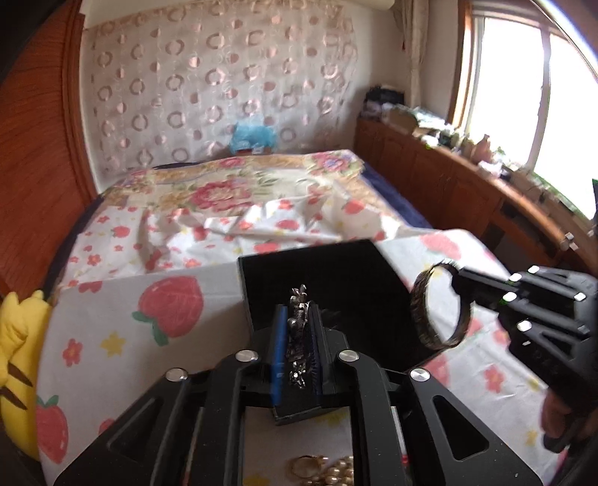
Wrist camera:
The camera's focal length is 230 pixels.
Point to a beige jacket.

no beige jacket in view

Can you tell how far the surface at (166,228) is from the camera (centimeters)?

68.5cm

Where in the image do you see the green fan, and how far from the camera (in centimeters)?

no green fan visible

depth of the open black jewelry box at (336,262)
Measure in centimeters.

21.3cm

